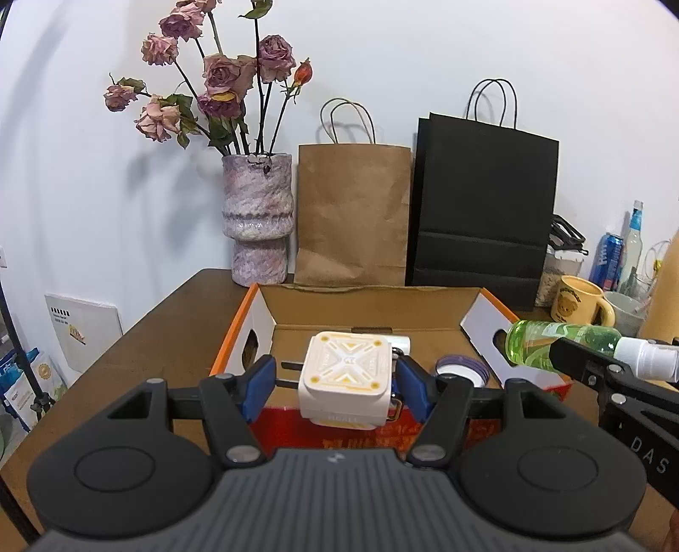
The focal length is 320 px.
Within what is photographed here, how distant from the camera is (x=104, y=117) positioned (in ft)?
1.86

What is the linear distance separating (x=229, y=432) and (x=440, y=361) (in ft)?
1.11

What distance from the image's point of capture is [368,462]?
5.7cm

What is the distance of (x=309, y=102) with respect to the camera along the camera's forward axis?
21.52 inches

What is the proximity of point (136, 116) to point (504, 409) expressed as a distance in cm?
84.4

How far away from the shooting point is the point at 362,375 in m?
0.14

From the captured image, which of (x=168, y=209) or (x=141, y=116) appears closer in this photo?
(x=141, y=116)

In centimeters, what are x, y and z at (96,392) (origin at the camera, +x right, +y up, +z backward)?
(-28.4, -12.9, -27.6)

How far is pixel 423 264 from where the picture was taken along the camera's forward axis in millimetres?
529

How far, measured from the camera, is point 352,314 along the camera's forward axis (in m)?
0.45

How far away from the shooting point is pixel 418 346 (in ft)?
1.38

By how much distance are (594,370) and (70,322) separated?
127.0cm

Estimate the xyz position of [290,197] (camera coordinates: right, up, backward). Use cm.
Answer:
(-8.5, 15.6, -55.6)

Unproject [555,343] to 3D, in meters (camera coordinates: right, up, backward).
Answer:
(0.125, -0.035, -0.149)

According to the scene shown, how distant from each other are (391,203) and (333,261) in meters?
0.15

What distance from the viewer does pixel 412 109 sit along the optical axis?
53.5 cm

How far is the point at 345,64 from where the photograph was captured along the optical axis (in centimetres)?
51.1

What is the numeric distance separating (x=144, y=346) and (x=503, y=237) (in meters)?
0.60

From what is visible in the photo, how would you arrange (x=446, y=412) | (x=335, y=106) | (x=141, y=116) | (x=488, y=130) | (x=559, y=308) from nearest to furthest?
(x=446, y=412)
(x=141, y=116)
(x=488, y=130)
(x=559, y=308)
(x=335, y=106)

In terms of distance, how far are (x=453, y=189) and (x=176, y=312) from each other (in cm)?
50.0

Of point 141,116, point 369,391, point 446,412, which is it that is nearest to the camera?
point 446,412

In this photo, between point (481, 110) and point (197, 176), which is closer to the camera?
point (481, 110)

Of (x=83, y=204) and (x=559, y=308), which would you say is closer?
(x=559, y=308)
